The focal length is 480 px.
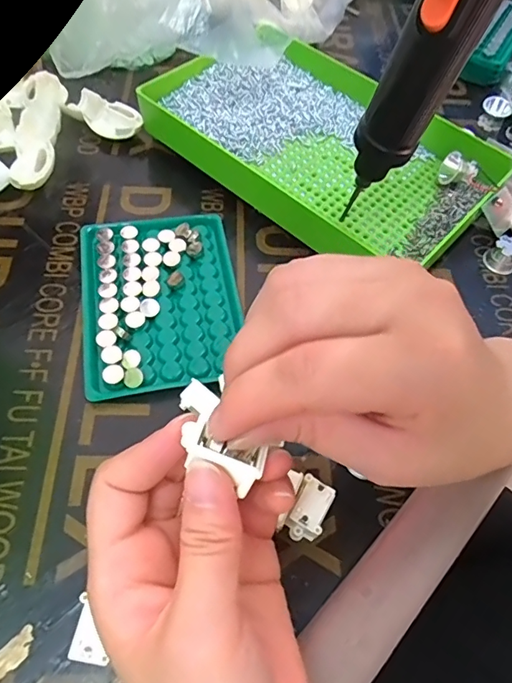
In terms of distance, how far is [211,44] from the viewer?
0.35 metres

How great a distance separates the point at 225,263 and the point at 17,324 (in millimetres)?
135

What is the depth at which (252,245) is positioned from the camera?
338mm

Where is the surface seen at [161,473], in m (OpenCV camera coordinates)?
(-0.033, 0.046, 0.171)

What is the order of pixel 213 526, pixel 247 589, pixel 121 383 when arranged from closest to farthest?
pixel 213 526
pixel 247 589
pixel 121 383

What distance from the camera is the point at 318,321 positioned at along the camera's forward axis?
14.1cm

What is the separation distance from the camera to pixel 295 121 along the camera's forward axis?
0.38 metres

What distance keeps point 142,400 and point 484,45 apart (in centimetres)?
44.2

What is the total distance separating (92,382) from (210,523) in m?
0.14

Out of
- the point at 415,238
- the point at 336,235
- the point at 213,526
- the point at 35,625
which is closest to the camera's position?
the point at 213,526

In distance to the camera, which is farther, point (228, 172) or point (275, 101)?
point (275, 101)

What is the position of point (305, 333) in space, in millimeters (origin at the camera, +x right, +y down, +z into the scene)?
(14, -2, 141)

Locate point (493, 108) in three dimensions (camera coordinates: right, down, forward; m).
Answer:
(0.193, -0.189, 0.393)

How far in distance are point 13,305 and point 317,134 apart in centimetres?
25.5

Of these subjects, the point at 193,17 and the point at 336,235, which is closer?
the point at 336,235

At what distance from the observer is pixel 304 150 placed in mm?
373

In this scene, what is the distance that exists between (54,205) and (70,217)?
17 millimetres

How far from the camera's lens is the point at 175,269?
31.4 centimetres

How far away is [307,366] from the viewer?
13.5cm

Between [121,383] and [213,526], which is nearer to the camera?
[213,526]

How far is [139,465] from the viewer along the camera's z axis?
0.562 ft

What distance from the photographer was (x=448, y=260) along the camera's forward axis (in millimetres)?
339

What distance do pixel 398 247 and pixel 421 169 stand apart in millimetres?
85
